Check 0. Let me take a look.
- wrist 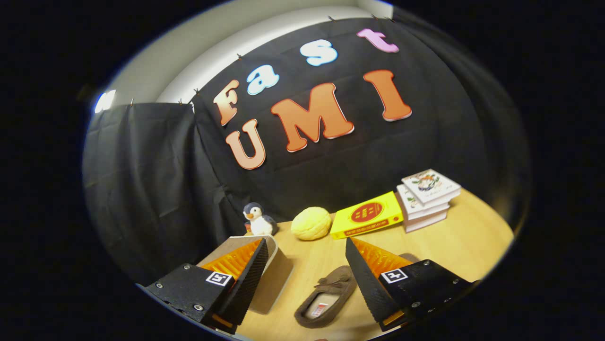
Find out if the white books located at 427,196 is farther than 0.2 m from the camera yes
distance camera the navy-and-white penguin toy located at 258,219 0.709 m
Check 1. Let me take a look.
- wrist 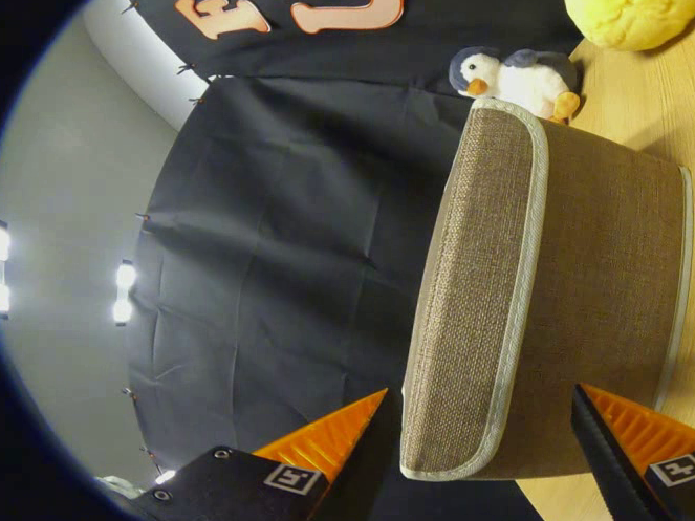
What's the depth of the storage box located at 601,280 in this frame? 0.163 m
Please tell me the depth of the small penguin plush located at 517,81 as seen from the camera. 0.401 m
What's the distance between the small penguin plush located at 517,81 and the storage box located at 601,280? 0.411 m
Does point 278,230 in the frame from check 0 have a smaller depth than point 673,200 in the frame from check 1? no
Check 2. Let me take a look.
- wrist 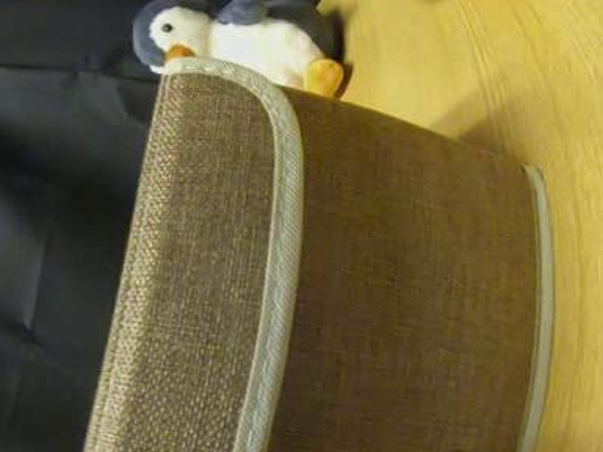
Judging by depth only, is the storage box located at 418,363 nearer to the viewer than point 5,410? yes
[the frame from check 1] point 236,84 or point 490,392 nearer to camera point 490,392
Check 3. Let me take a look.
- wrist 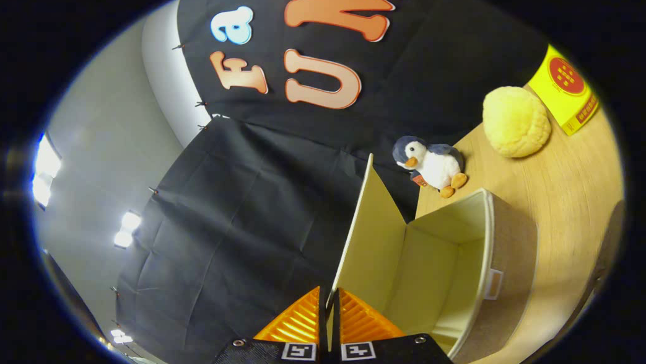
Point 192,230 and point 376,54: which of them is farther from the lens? point 192,230
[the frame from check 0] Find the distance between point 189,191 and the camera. 0.892 m
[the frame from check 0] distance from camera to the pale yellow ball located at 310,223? 0.568 m
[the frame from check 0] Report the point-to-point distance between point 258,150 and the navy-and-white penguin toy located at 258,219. 0.479 m
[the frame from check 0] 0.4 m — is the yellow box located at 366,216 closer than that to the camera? no
